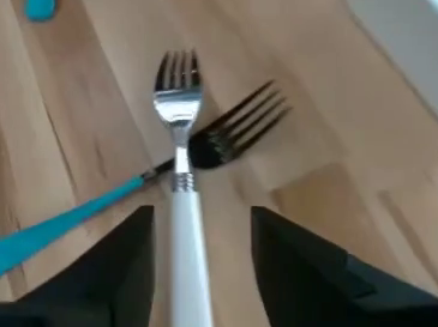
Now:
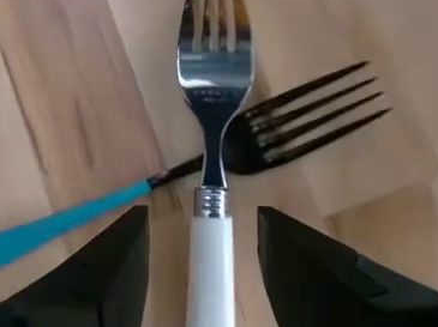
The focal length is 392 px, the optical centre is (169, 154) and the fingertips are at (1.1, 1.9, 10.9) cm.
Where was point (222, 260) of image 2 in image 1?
[193, 230]
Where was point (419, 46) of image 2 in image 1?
[319, 72]
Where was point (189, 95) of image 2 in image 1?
[163, 117]
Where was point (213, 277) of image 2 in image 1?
[187, 251]
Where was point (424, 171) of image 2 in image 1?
[335, 154]
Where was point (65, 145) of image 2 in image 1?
[86, 163]
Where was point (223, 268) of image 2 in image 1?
[195, 240]
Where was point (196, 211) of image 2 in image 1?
[172, 188]
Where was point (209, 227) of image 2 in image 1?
[181, 200]
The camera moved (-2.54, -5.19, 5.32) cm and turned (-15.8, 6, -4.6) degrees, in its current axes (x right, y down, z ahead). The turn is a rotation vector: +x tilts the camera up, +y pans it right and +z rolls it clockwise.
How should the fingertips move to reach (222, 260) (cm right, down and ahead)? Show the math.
Same point in image 1: (193, 230)
Lens distortion: small
Corrected for the turn = (193, 230) rotated by (15.8, -6, 4.6) degrees = (150, 121)
Parallax in y = 121 - 260 = -139 px
Pixels from centre = 121 - 154 = -33 px
Depth = (focal length * move down - pixels from centre * move ahead) / parallax = (392 * (-5.19) - (-33) * 5.32) / (-139) = (-2034.48 - (-175.56)) / (-139) = -1858.92 / (-139) = 13.4 cm
Right of the camera = (x - centre x) * depth / focal length = (222 - 169) * 13.4 / 392 = 1.8 cm
Down from the camera = (y - centre y) * depth / focal length = (260 - 154) * 13.4 / 392 = 3.6 cm
Offset = (right, down, depth) - fingertips = (1.8, 3.6, 13.4) - (1.1, 1.9, 10.9) = (0.7, 1.7, 2.5) cm
Would closing now pinch that exact spot? no
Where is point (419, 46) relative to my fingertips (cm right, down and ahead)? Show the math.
Same point in image 1: (319, 72)
Lens distortion: small
Corrected for the turn = (319, 72) rotated by (15.8, -6, 4.6) degrees = (296, -33)
Parallax in x = 296 - 419 = -123 px
Pixels from centre = 296 - 169 = 127 px
Depth = (focal length * move right - pixels from centre * move ahead) / parallax = (392 * (-2.54) - 127 * 5.32) / (-123) = (-995.68 - 675.64) / (-123) = -1671.32 / (-123) = 13.6 cm
Right of the camera = (x - centre x) * depth / focal length = (419 - 169) * 13.6 / 392 = 8.7 cm
Down from the camera = (y - centre y) * depth / focal length = (46 - 154) * 13.6 / 392 = -3.7 cm
Offset = (right, down, depth) - fingertips = (8.7, -3.7, 13.6) - (1.1, 1.9, 10.9) = (7.6, -5.6, 2.7) cm
Would closing now pinch that exact spot? no
